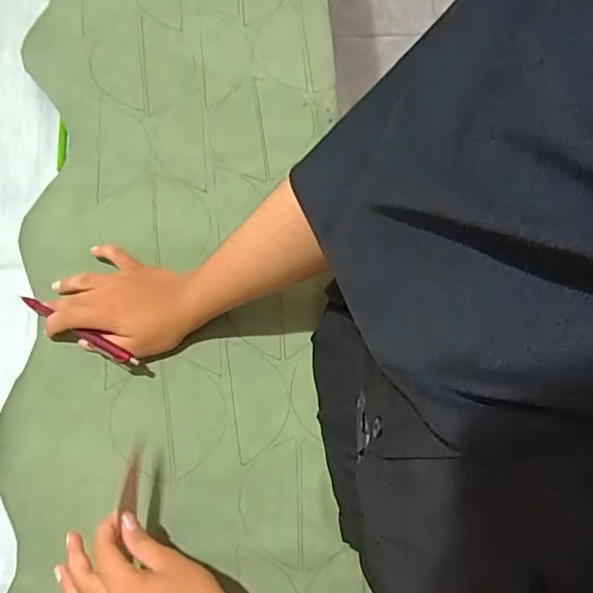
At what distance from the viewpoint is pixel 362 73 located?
1701 millimetres

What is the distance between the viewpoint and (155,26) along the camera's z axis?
637 millimetres

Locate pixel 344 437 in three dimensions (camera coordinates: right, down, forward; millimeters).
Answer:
(34, 105, 389)

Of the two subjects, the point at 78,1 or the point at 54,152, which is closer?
the point at 54,152

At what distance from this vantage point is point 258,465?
0.48m

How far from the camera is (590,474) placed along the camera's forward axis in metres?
0.17

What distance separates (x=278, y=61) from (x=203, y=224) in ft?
0.67

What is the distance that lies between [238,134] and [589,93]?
0.44m

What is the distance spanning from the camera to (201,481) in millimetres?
469

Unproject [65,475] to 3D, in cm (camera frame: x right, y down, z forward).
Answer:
(-21.1, 16.4, 46.3)

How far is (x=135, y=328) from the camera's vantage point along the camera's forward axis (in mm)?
479

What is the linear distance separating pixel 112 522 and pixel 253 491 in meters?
0.13

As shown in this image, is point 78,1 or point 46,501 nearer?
point 46,501

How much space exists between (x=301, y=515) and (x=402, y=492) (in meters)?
0.25

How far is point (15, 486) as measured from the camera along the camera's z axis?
0.46 metres

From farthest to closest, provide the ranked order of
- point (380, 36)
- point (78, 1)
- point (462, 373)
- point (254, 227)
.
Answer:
1. point (380, 36)
2. point (78, 1)
3. point (254, 227)
4. point (462, 373)

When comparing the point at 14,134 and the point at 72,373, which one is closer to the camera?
the point at 72,373

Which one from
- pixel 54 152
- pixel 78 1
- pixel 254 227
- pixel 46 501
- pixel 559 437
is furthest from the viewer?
pixel 78 1

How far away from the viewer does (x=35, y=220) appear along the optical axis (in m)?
0.54

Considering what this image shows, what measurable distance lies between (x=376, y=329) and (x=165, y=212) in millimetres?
360

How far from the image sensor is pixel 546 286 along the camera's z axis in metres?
0.19

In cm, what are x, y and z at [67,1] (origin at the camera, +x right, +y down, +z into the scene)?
(-25.5, -31.9, 63.2)

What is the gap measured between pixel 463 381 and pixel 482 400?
11mm
